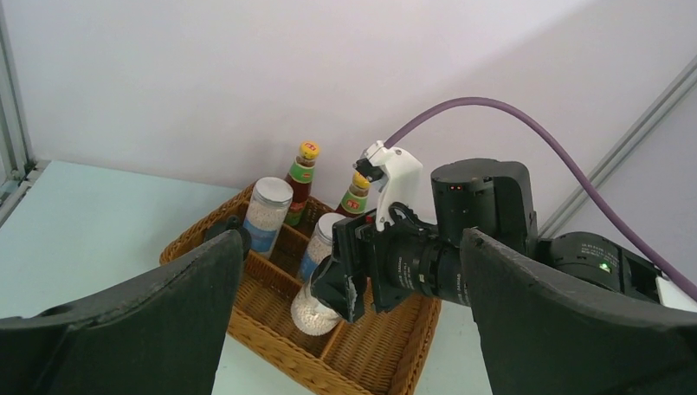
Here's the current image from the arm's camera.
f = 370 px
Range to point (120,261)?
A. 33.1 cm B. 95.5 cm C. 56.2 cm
C
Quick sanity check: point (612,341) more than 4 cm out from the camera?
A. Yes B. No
A
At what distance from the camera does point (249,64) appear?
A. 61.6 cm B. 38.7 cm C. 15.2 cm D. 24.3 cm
A
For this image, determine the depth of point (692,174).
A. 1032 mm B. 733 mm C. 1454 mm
B
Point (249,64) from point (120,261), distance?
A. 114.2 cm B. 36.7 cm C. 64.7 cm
B
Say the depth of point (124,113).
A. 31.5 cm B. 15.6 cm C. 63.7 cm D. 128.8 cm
C
